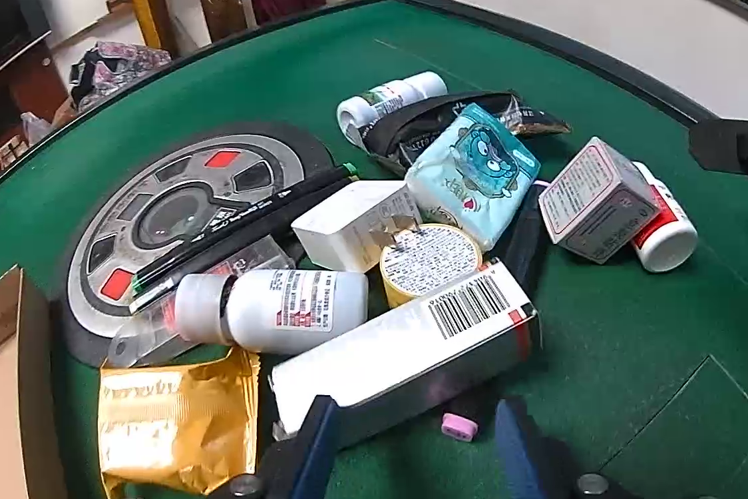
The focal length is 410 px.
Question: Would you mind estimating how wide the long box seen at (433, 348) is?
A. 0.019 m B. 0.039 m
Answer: B.

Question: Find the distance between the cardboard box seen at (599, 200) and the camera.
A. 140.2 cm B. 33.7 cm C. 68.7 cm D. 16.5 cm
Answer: D.

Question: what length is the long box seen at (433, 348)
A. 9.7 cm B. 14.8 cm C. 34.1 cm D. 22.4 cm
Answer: A.

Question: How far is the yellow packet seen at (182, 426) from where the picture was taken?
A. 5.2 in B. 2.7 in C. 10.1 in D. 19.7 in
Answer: A.

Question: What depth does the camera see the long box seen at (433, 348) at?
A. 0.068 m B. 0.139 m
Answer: B.

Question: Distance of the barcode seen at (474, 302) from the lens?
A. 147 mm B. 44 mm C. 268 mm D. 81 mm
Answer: A.

